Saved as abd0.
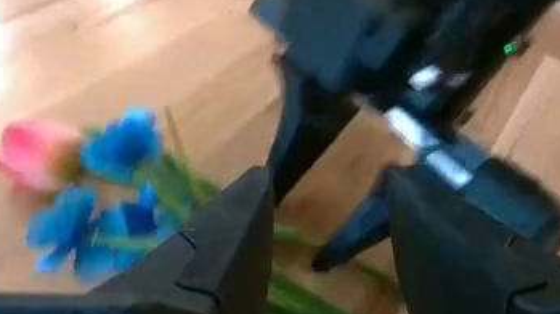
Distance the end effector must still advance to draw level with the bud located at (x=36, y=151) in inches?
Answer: About 5 inches.
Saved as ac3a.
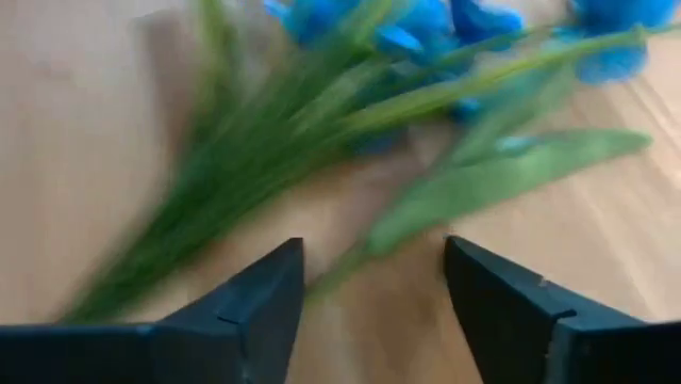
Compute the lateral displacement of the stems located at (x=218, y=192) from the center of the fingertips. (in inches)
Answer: Left 2 inches.
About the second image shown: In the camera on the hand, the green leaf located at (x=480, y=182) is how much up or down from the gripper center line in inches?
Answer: Up 1 inch.
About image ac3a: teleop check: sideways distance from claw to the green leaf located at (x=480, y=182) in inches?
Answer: Right 1 inch.
